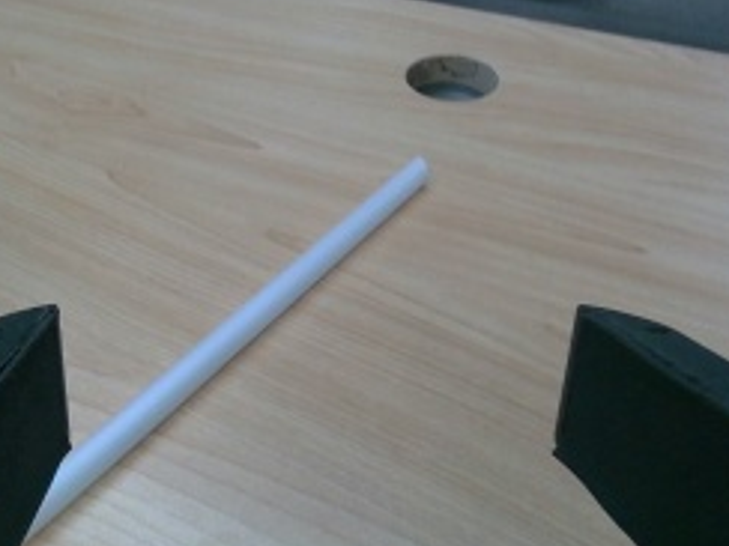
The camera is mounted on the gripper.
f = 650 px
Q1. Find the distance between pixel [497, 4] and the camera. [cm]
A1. approx. 175.6 centimeters

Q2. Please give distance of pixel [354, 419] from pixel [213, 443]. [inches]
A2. approx. 1.9 inches

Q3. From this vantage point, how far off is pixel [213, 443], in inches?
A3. approx. 8.1 inches

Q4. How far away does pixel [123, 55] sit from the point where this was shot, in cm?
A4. approx. 38.2 centimeters

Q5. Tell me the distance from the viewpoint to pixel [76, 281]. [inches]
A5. approx. 9.9 inches

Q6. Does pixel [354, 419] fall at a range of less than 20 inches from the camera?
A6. yes

